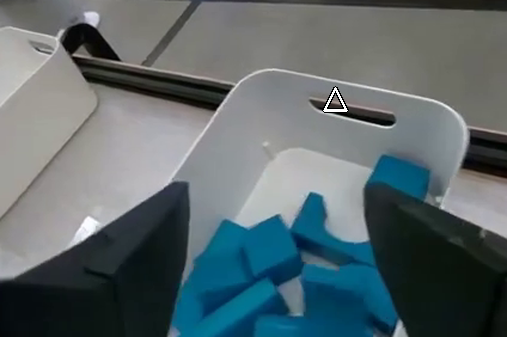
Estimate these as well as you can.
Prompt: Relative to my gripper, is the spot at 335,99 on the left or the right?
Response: Right.

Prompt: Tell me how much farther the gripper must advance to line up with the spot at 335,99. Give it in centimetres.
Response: 15.0 centimetres ahead.

